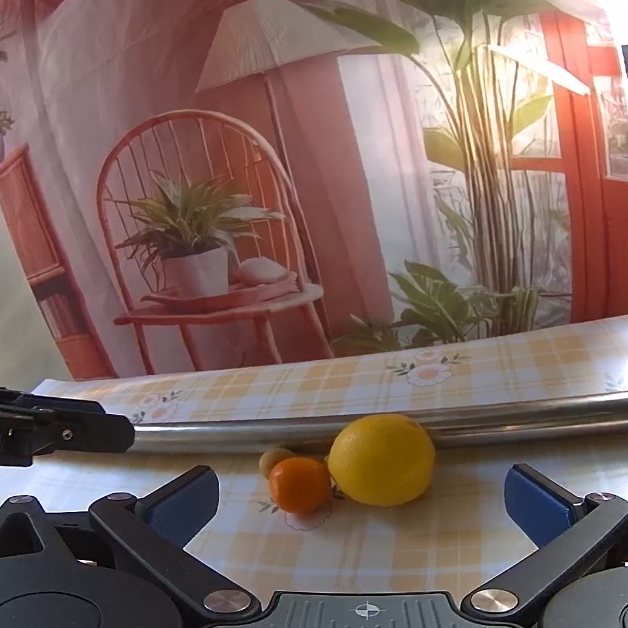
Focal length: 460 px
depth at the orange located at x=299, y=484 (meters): 0.268
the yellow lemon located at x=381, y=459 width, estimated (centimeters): 6.3
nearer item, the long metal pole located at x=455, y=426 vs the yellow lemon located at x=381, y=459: yellow lemon
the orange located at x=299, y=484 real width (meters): 0.038
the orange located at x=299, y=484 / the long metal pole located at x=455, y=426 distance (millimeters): 105
